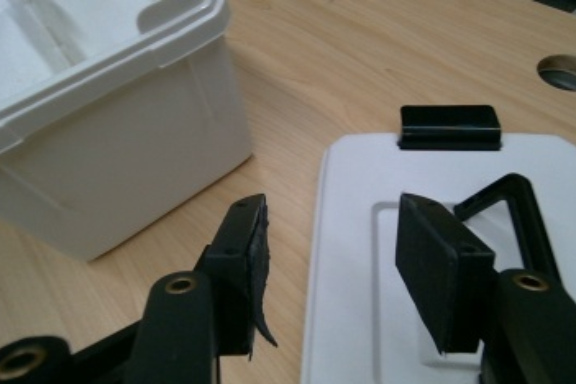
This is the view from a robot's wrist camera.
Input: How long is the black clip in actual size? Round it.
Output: 6 cm
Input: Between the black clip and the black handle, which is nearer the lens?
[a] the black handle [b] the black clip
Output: a
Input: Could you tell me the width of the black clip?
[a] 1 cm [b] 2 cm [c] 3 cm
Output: c
